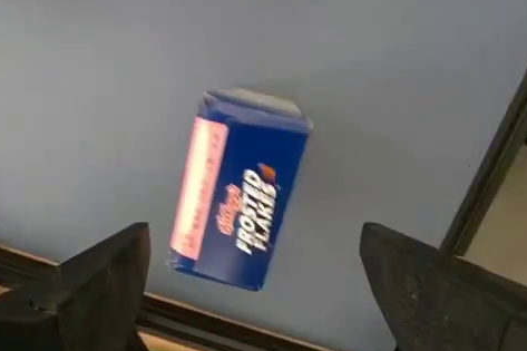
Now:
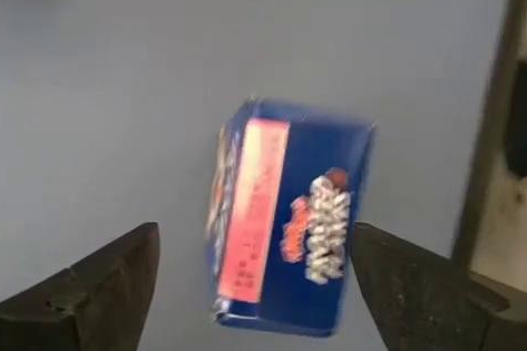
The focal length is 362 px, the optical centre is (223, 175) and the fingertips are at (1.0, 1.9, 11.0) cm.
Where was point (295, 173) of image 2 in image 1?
[231, 165]
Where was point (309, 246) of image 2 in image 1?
[240, 223]
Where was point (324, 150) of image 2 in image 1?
[259, 148]
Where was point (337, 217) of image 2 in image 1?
[262, 204]
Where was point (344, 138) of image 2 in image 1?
[279, 138]
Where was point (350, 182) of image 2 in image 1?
[278, 176]
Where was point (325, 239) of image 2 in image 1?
[254, 219]
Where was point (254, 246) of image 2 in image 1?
[197, 218]
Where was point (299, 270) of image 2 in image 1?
[231, 239]
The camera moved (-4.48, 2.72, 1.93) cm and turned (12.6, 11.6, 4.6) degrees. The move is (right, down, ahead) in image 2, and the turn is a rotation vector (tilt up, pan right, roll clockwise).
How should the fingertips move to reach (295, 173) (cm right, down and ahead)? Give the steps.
In image 1: (231, 165)
Lens distortion: small
Without the rotation = (231, 165) rotated by (-12.6, -11.6, -4.6) degrees = (159, 249)
Parallax in x = 159 - 295 = -136 px
Pixels from centre = 159 - 223 = -64 px
Depth = (focal length × move right - pixels from centre × move ahead) / parallax = (362 × (-4.48) - (-64) × 1.93) / (-136) = (-1621.76 - (-123.52)) / (-136) = -1498.24 / (-136) = 11.0 cm
Right of the camera = (x - centre x) × depth / focal length = (295 - 223) × 11.0 / 362 = 2.2 cm
Down from the camera = (y - centre y) × depth / focal length = (173 - 175) × 11.0 / 362 = -0.1 cm
Offset = (right, down, depth) - fingertips = (2.2, -0.1, 11.0) - (1.0, 1.9, 11.0) = (1.2, -2.0, 0.0) cm
Is that point where the fingertips would close? no
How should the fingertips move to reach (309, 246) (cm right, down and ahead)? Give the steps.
In image 1: (240, 223)
Lens distortion: small
Without the rotation = (240, 223) rotated by (-12.6, -11.6, -4.6) degrees = (172, 310)
Parallax in x = 172 - 309 = -137 px
Pixels from centre = 172 - 223 = -51 px
Depth = (focal length × move right - pixels from centre × move ahead) / parallax = (362 × (-4.48) - (-51) × 1.93) / (-137) = (-1621.76 - (-98.43)) / (-137) = -1523.33 / (-137) = 11.1 cm
Right of the camera = (x - centre x) × depth / focal length = (309 - 223) × 11.1 / 362 = 2.6 cm
Down from the camera = (y - centre y) × depth / focal length = (246 - 175) × 11.1 / 362 = 2.2 cm
Offset = (right, down, depth) - fingertips = (2.6, 2.2, 11.1) - (1.0, 1.9, 11.0) = (1.6, 0.3, 0.1) cm
Is that point where the fingertips would close? yes
